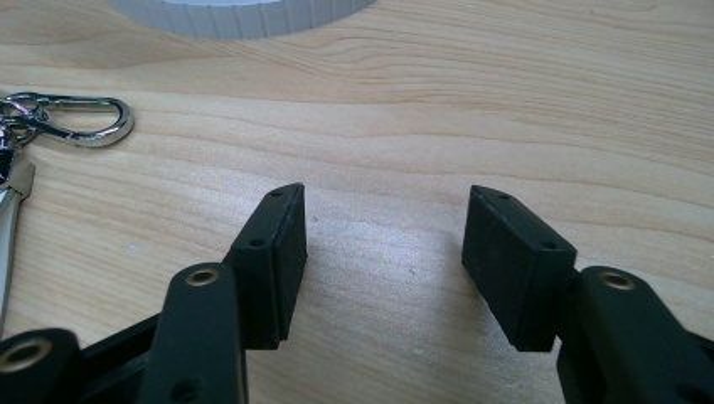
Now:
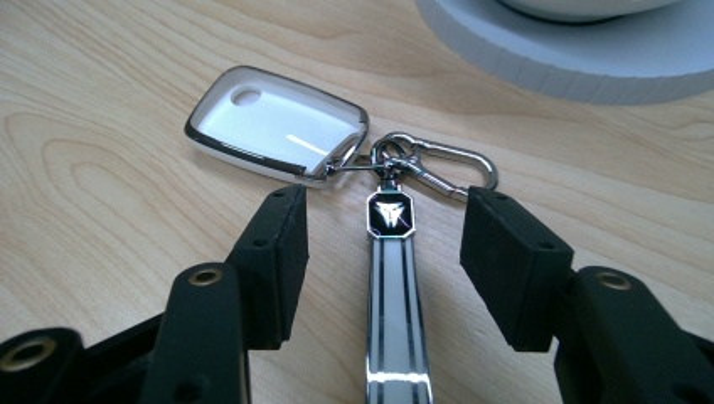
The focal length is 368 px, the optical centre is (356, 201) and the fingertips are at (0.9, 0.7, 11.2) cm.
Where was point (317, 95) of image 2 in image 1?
out of view
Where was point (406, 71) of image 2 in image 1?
[64, 38]
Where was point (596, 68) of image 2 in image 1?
[226, 0]
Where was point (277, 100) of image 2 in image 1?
out of view
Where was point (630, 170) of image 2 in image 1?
[272, 89]
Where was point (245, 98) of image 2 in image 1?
out of view
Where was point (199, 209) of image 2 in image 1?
out of view
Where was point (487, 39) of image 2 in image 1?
out of view
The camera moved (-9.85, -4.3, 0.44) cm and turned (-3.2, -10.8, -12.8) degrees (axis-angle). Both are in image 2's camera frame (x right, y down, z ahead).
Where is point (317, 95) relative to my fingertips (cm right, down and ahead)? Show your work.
In image 1: out of view, so can't triangulate
Depth by eye: about 14.9 cm
Right of the camera = (x - centre x) * depth / focal length = (317 - 356) * 14.9 / 368 = -1.6 cm
Down from the camera = (y - centre y) * depth / focal length = (95 - 201) * 14.9 / 368 = -4.3 cm
From the fingertips = (right, down, depth) - fingertips = (-1.6, -4.3, 14.9) - (0.9, 0.7, 11.2) = (-2.5, -5.0, 3.7) cm
If I closed now, would that point be between the fingertips? no
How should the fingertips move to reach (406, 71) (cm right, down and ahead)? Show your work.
In image 1: (64, 38)
Lens distortion: small
Without the rotation = (64, 38) rotated by (3.2, 10.8, 12.8) degrees = (196, -17)
Shift in x = 196 - 406 = -210 px
Pixels from centre = 196 - 356 = -160 px
Depth = (focal length * move right - pixels from centre * move ahead) / shift = (368 * (-9.85) - (-160) * 0.44) / (-210) = (-3624.8 - (-70.4)) / (-210) = -3554.4 / (-210) = 16.9 cm
Right of the camera = (x - centre x) * depth / focal length = (406 - 356) * 16.9 / 368 = 2.3 cm
Down from the camera = (y - centre y) * depth / focal length = (71 - 201) * 16.9 / 368 = -6.0 cm
From the fingertips = (right, down, depth) - fingertips = (2.3, -6.0, 16.9) - (0.9, 0.7, 11.2) = (1.4, -6.7, 5.7) cm
If I closed now, would that point be between the fingertips? no
